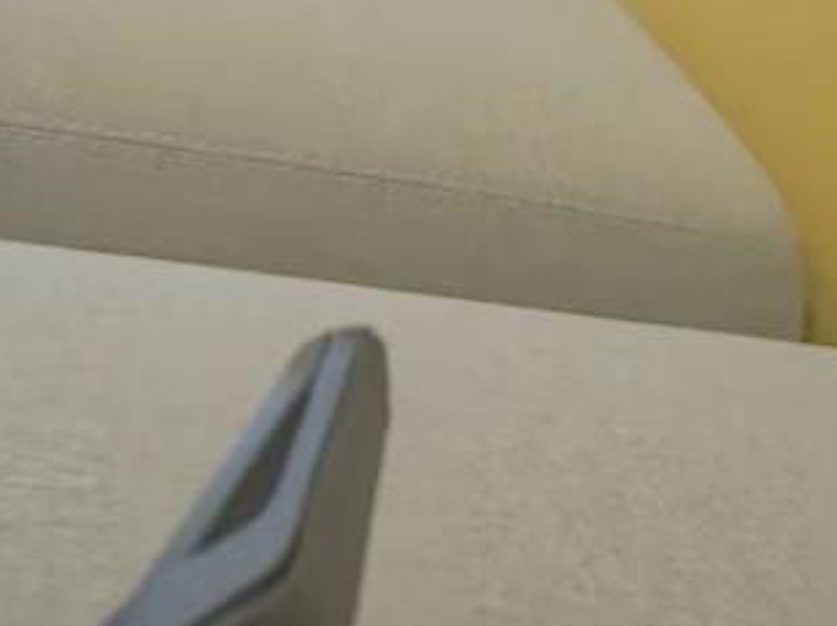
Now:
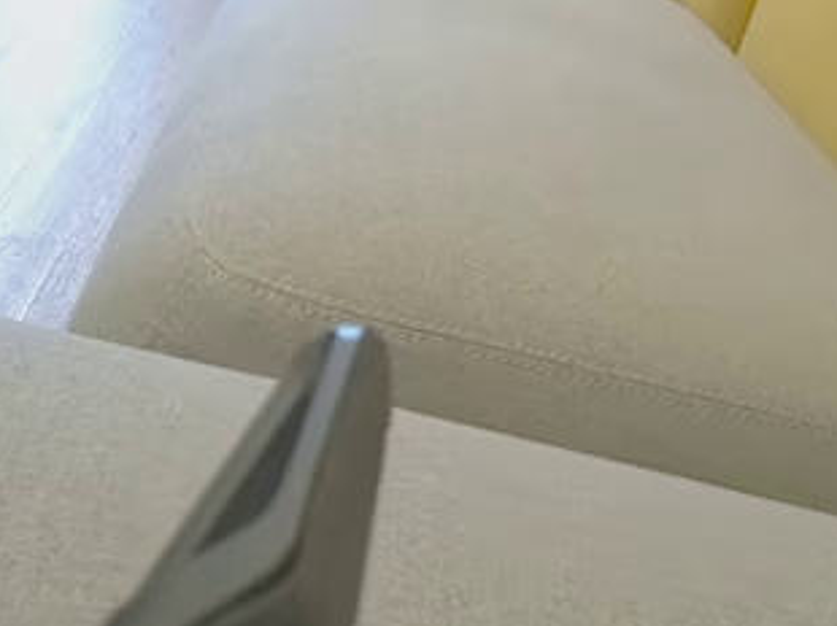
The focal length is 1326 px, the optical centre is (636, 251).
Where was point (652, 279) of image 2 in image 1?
[279, 30]
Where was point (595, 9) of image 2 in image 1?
out of view
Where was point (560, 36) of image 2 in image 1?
out of view
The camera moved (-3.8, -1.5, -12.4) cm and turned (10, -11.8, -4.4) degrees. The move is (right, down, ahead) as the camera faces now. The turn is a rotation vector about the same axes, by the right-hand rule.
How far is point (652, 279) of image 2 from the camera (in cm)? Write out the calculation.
Match in image 1: (279, 30)
Lens distortion: small
With the camera's turn undone = (279, 30) rotated by (-10, 11.8, 4.4) degrees = (572, 252)
Parallax in x = 572 − 652 = -80 px
Pixels from centre = 572 − 636 = -64 px
Depth = (focal length × move right − pixels from centre × move ahead) ÷ parallax = (1326 × (-3.8) − (-64) × (-12.4)) ÷ (-80) = (-5038.8 − 793.6) ÷ (-80) = -5832.4 ÷ (-80) = 72.9 cm
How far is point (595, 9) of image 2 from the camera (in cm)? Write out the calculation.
Match in image 1: out of view, so can't triangulate
Depth ≈ 134.4 cm
